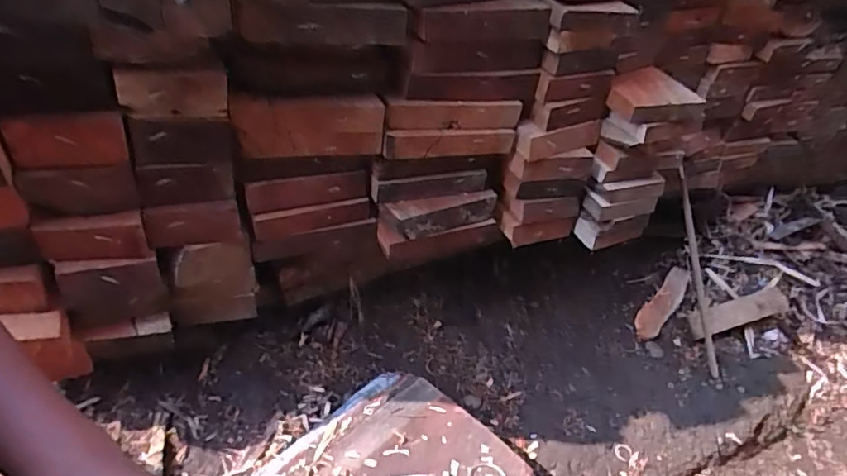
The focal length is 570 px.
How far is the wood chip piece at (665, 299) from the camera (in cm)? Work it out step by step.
Edge pixels: (687, 270), (637, 337)
Physical size ≈ 18.6 cm
Apparent size = sqrt((687 - 637)^2 + (337 - 270)^2) = 84 px
Distance from the camera = focal length * physical size / apparent size = 570 * 18.6 / 84 = 126.2 cm
